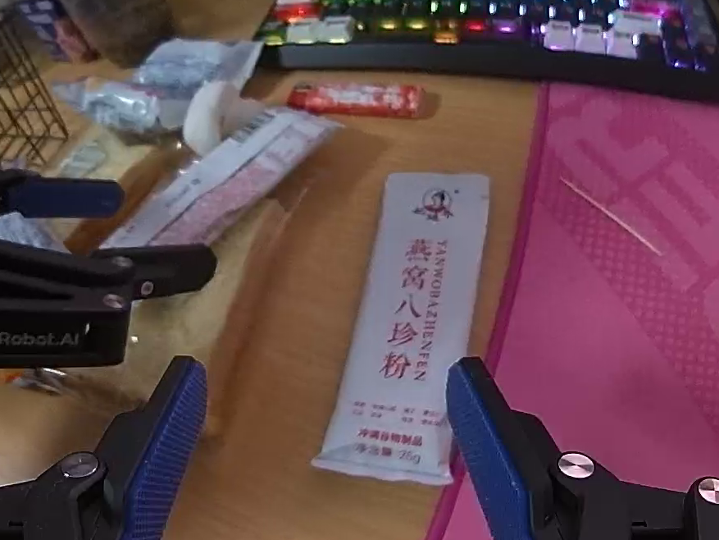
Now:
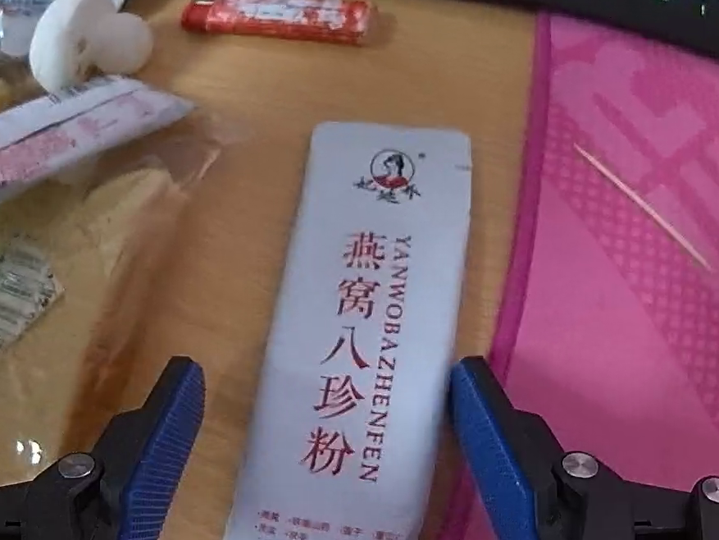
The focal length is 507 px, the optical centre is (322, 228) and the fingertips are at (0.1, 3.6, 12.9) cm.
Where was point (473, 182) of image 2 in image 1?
[490, 206]
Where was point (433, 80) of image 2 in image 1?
[464, 140]
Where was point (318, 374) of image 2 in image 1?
[390, 321]
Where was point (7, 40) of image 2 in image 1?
[162, 117]
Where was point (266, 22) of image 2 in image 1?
[348, 105]
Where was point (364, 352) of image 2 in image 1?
[418, 308]
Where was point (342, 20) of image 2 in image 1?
[400, 101]
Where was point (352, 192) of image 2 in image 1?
[411, 216]
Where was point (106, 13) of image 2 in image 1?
[235, 98]
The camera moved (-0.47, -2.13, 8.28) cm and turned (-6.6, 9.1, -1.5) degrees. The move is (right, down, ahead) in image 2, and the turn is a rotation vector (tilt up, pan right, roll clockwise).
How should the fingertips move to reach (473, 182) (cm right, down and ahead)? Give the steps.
Match in image 1: (490, 206)
Lens distortion: too large to triangulate
Depth by eye ≈ 15.2 cm
Right of the camera ≈ 4.7 cm
Down from the camera ≈ -1.4 cm
Offset = (right, down, depth) - fingertips = (4.7, -1.4, 15.2) - (0.1, 3.6, 12.9) = (4.6, -5.0, 2.3) cm
Between the fingers? no
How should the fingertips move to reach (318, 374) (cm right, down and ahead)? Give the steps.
Match in image 1: (390, 321)
Lens distortion: small
Without the rotation = (390, 321) rotated by (6.6, -9.1, 1.5) degrees = (307, 262)
Disparity in y = 262 - 374 = -112 px
Pixels from centre = 262 - 228 = 34 px
Depth = (focal length * move down - pixels from centre * move ahead) / disparity = (507 * (-2.13) - 34 * 8.28) / (-112) = (-1079.91 - 281.52) / (-112) = -1361.43 / (-112) = 12.2 cm
Right of the camera = (x - centre x) * depth / focal length = (318 - 322) * 12.2 / 507 = -0.1 cm
Down from the camera = (y - centre y) * depth / focal length = (374 - 228) * 12.2 / 507 = 3.5 cm
Offset = (right, down, depth) - fingertips = (-0.1, 3.5, 12.2) - (0.1, 3.6, 12.9) = (-0.2, -0.1, -0.7) cm
Between the fingers? yes
